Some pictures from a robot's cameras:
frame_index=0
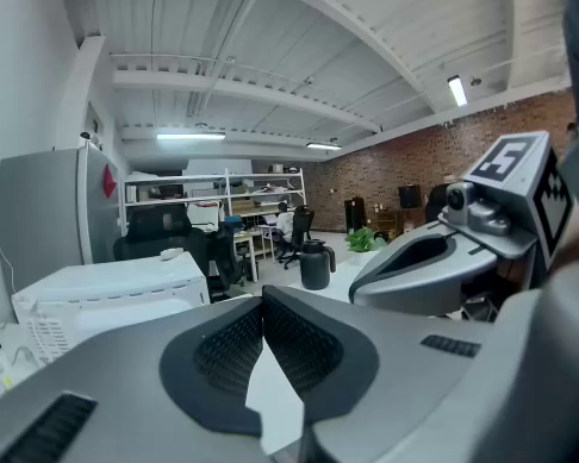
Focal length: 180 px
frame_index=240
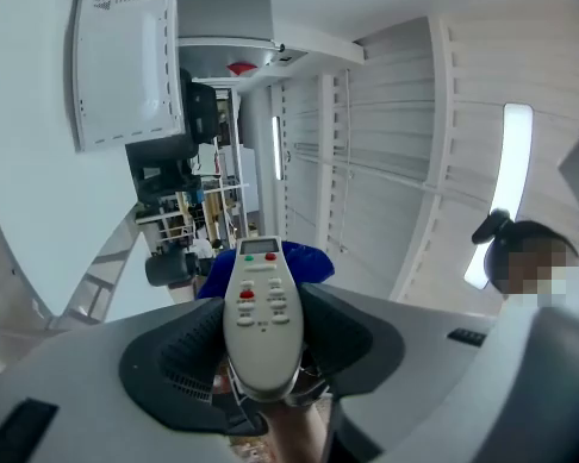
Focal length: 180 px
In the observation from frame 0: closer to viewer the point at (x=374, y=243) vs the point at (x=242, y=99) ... the point at (x=374, y=243)
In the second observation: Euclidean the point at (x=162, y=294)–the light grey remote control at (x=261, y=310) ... 0.90m
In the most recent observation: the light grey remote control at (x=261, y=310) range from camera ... 0.09m
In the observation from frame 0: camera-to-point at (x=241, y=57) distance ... 1.41m
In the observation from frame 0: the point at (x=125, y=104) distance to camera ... 1.50m
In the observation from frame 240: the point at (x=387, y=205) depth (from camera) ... 1.98m
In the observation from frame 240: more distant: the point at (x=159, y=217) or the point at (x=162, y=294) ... the point at (x=159, y=217)
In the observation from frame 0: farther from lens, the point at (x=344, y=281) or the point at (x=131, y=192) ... the point at (x=131, y=192)
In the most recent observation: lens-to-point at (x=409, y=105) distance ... 1.32m
